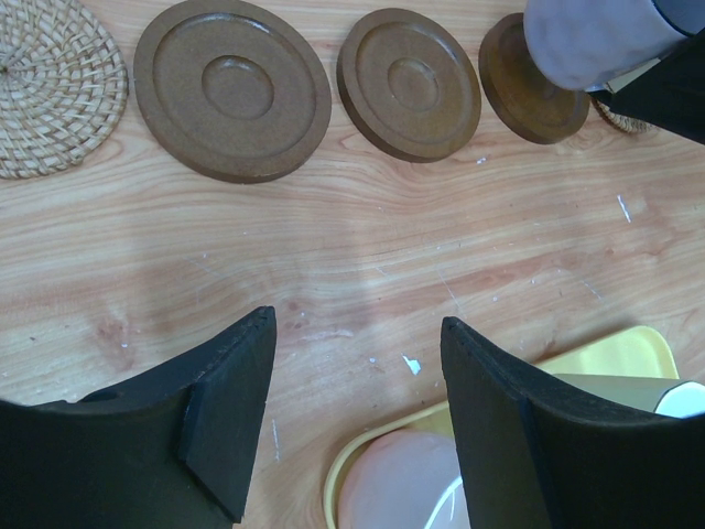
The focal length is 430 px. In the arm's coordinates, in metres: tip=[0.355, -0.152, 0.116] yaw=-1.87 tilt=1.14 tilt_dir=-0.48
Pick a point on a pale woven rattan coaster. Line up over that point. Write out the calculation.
Pale woven rattan coaster: pixel (62, 65)
Where the gripper would land: (289, 339)
Gap right in the image ~ -0.128 m
Gap up in the image ~ 0.129 m
Image right, in the arm's axes = (cos(yaw), sin(yaw)) = (cos(-1.87), sin(-1.87)) = (-0.295, -0.956)
Image up, in the arm's axes = (-sin(yaw), cos(yaw)) = (0.956, -0.295)
Move = gap right * image right + gap up * image up = -0.128 * (-0.295, -0.956) + 0.129 * (0.956, -0.295) = (0.161, 0.084) m
Goal = tip + move = (0.355, -0.152) + (0.161, 0.084) = (0.516, -0.068) m
Distance to move = sqrt(0.161**2 + 0.084**2) = 0.182 m
Lined up already (within 0.02 m)? 0.182 >= 0.02, so no
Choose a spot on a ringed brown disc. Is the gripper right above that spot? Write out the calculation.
Ringed brown disc: pixel (234, 90)
Where the gripper would land: (289, 339)
Gap right in the image ~ -0.045 m
Gap up in the image ~ 0.138 m
Image right, in the arm's axes = (cos(yaw), sin(yaw)) = (cos(-1.87), sin(-1.87)) = (-0.295, -0.956)
Image up, in the arm's axes = (-sin(yaw), cos(yaw)) = (0.956, -0.295)
Move = gap right * image right + gap up * image up = -0.045 * (-0.295, -0.956) + 0.138 * (0.956, -0.295) = (0.145, 0.002) m
Goal = tip + move = (0.355, -0.152) + (0.145, 0.002) = (0.500, -0.150) m
Distance to move = sqrt(0.145**2 + 0.002**2) = 0.145 m
Lined up (within 0.02 m)? 0.145 >= 0.02, so no
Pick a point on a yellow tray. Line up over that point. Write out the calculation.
Yellow tray: pixel (637, 352)
Where the gripper would land: (289, 339)
Gap right in the image ~ 0.288 m
Gap up in the image ~ 0.004 m
Image right, in the arm's axes = (cos(yaw), sin(yaw)) = (cos(-1.87), sin(-1.87)) = (-0.295, -0.956)
Image up, in the arm's axes = (-sin(yaw), cos(yaw)) = (0.956, -0.295)
Move = gap right * image right + gap up * image up = 0.288 * (-0.295, -0.956) + 0.004 * (0.956, -0.295) = (-0.081, -0.277) m
Goal = tip + move = (0.355, -0.152) + (-0.081, -0.277) = (0.274, -0.429) m
Distance to move = sqrt((-0.081)**2 + (-0.277)**2) = 0.289 m
Lined up already (within 0.02 m)? 0.289 >= 0.02, so no
